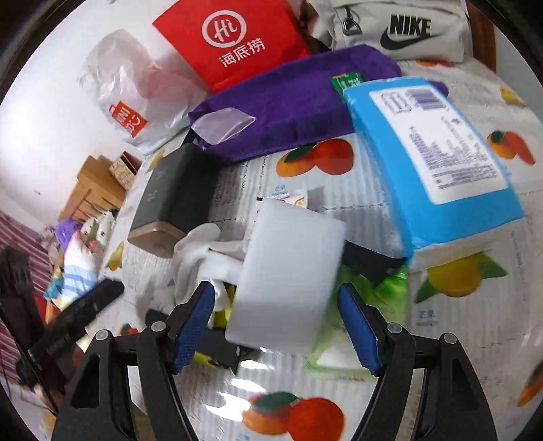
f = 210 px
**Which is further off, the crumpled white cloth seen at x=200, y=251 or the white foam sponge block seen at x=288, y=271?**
crumpled white cloth

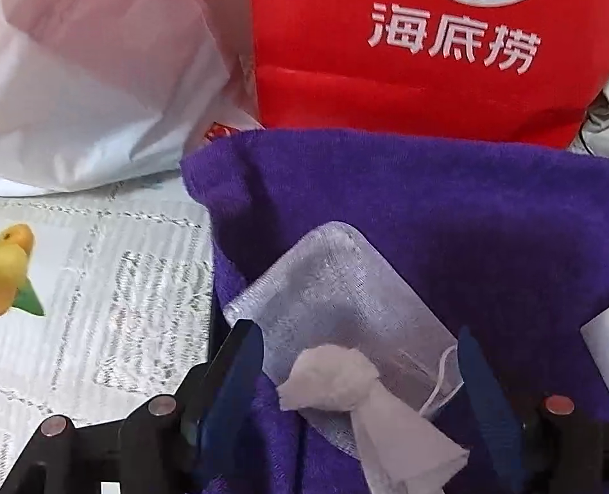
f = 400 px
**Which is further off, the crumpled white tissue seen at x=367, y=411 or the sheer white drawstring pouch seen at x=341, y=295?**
sheer white drawstring pouch

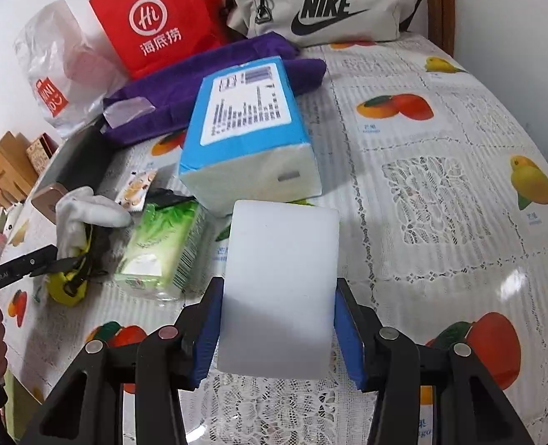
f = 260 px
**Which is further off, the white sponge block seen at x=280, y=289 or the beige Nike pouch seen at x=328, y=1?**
beige Nike pouch

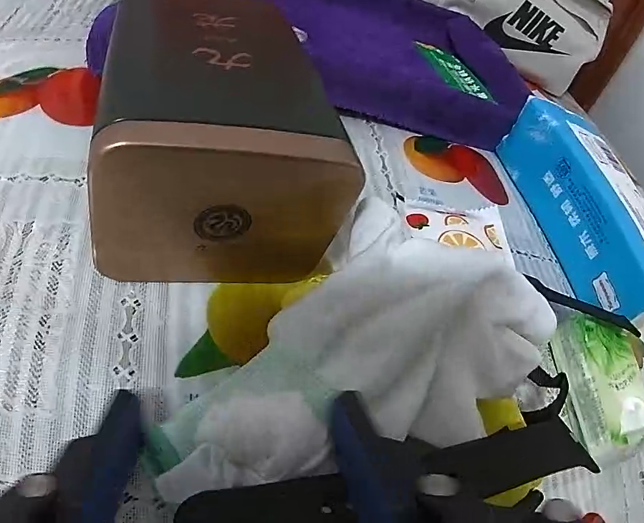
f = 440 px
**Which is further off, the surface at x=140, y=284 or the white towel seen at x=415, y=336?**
surface at x=140, y=284

